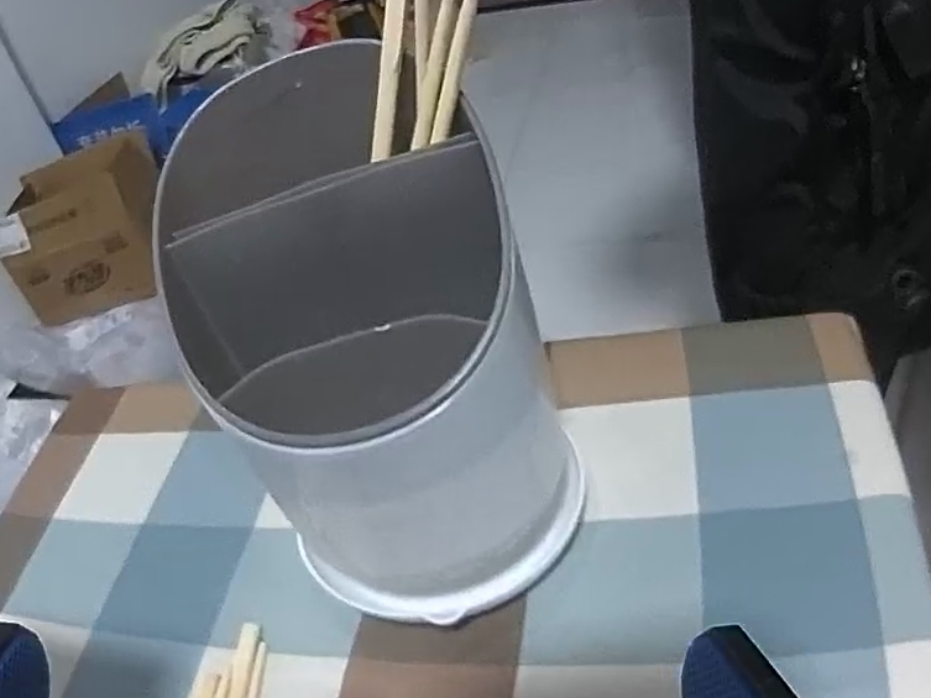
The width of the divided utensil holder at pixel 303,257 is 100mm.
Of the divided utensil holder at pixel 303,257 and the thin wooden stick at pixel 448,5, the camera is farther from the divided utensil holder.
